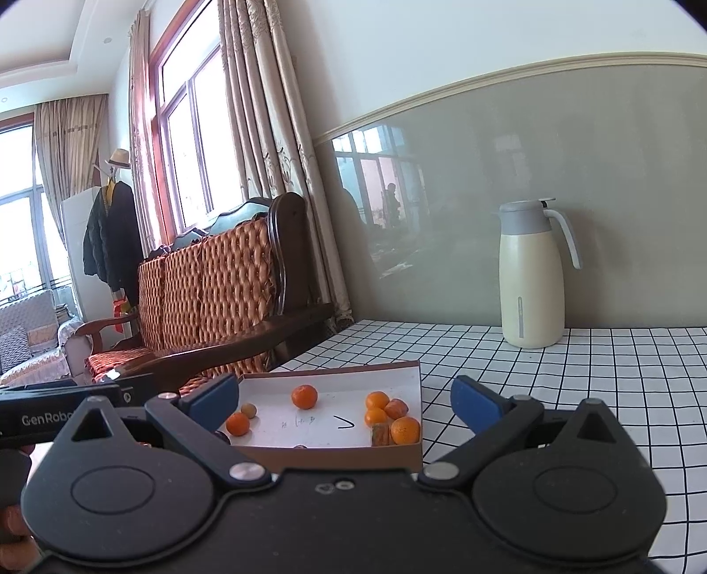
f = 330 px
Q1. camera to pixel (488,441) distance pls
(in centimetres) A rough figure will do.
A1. 7

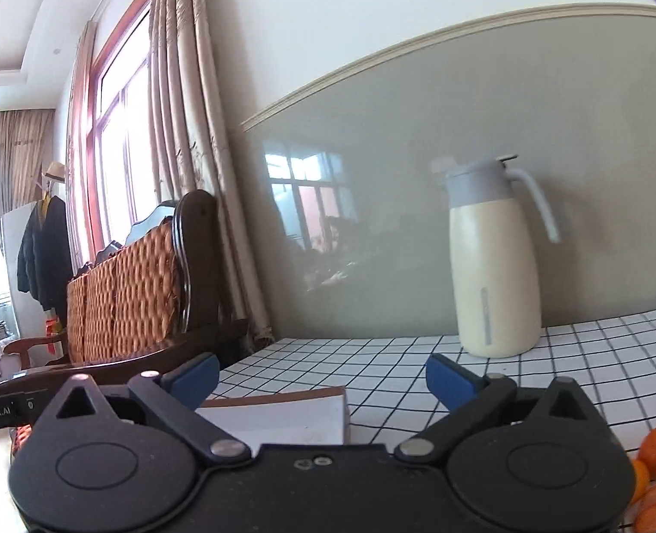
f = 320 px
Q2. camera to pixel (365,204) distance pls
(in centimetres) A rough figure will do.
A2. 63

